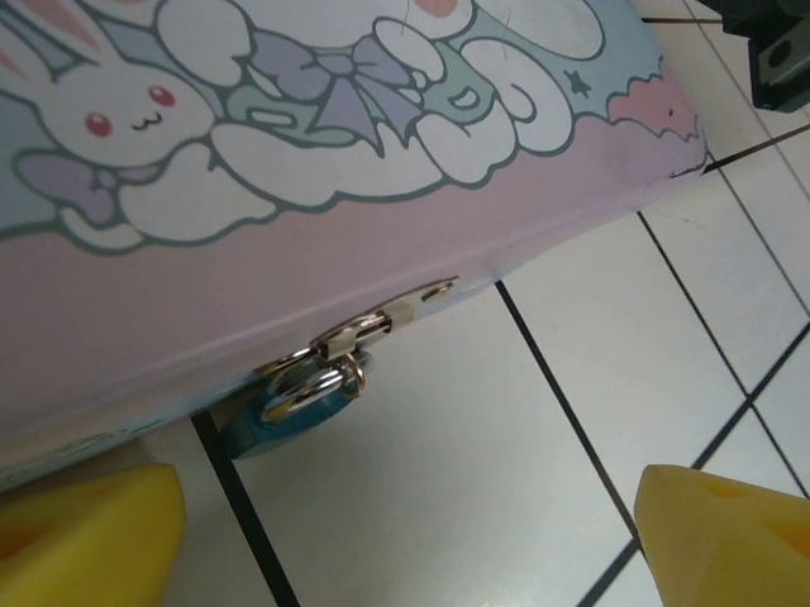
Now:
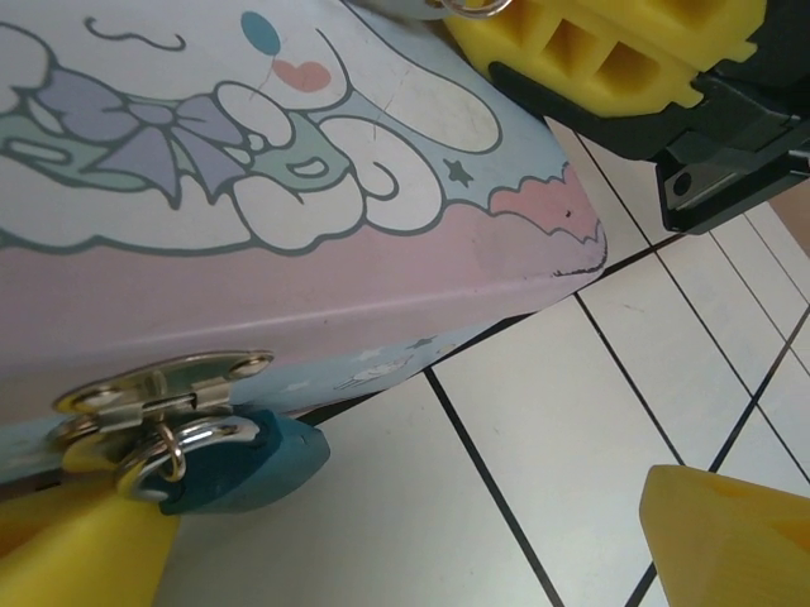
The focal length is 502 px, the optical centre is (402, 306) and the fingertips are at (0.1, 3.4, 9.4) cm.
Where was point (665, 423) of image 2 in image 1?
[721, 340]
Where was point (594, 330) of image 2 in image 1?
[654, 245]
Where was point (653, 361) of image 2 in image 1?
[713, 279]
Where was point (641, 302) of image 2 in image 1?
[701, 218]
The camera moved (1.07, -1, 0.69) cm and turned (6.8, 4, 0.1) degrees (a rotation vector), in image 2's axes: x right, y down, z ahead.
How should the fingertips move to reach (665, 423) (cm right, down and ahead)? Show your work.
Match in image 1: (721, 340)
Lens distortion: small
With the camera's turn undone = (721, 340) rotated by (-6.8, -4, -0.1) degrees = (678, 397)
Shift in y = 397 - 423 = -26 px
Pixels from centre = 397 - 306 = 91 px
Depth = (focal length * move down - pixels from centre * move ahead) / shift = (502 * (-1) - 91 * 0.69) / (-26) = (-502 - 62.79) / (-26) = -564.79 / (-26) = 21.7 cm
Right of the camera = (x - centre x) * depth / focal length = (665 - 402) * 21.7 / 502 = 11.4 cm
Down from the camera = (y - centre y) * depth / focal length = (423 - 306) * 21.7 / 502 = 5.1 cm
From the fingertips = (right, down, depth) - fingertips = (11.4, 5.1, 21.7) - (0.1, 3.4, 9.4) = (11.3, 1.7, 12.3) cm
Between the fingers? no
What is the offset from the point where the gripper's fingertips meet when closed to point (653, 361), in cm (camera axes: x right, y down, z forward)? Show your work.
Match in image 1: (713, 279)
Lens distortion: small
With the camera's turn undone = (713, 279) rotated by (-6.8, -4, -0.1) degrees = (667, 338)
Shift in y = 338 - 361 = -23 px
Pixels from centre = 338 - 306 = 32 px
Depth = (focal length * move down - pixels from centre * move ahead) / shift = (502 * (-1) - 32 * 0.69) / (-23) = (-502 - 22.08) / (-23) = -524.08 / (-23) = 22.8 cm
Right of the camera = (x - centre x) * depth / focal length = (653 - 402) * 22.8 / 502 = 11.4 cm
Down from the camera = (y - centre y) * depth / focal length = (361 - 306) * 22.8 / 502 = 2.5 cm
From the fingertips = (right, down, depth) - fingertips = (11.4, 2.5, 22.8) - (0.1, 3.4, 9.4) = (11.3, -0.9, 13.4) cm
Between the fingers? no
